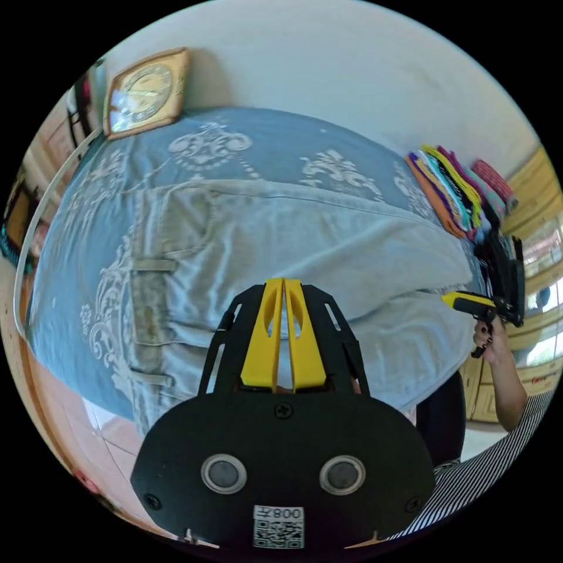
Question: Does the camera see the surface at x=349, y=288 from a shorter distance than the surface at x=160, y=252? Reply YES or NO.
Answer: NO

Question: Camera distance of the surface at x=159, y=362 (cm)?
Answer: 20.8 centimeters

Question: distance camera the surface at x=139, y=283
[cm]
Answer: 20.4 centimeters

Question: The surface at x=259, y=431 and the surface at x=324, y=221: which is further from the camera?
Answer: the surface at x=324, y=221

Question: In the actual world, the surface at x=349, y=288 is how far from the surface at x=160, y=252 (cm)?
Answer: 35.1 centimeters

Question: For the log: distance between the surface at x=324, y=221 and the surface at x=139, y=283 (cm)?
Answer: 39.3 centimeters

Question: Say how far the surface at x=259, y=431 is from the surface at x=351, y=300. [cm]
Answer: 29.1 centimeters

